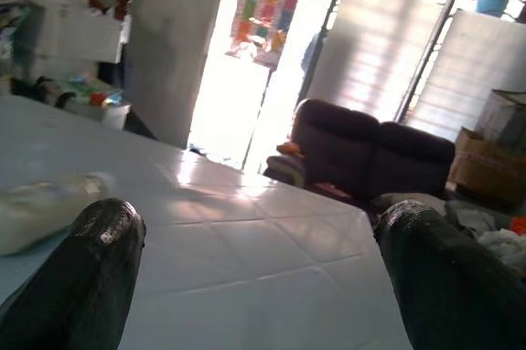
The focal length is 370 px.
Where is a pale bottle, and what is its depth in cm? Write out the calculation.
Position in the image: (23, 211)
Endpoints: (32, 182), (41, 240)
Apparent size = √((41 − 32)² + (240 − 182)²) = 59 px
Real size ≈ 4.3 cm
Distance = focal length × real size ÷ apparent size = 370 × 4.3 ÷ 59 = 27.0 cm
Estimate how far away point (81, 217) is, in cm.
8.4
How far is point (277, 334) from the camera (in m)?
0.255
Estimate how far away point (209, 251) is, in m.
0.346
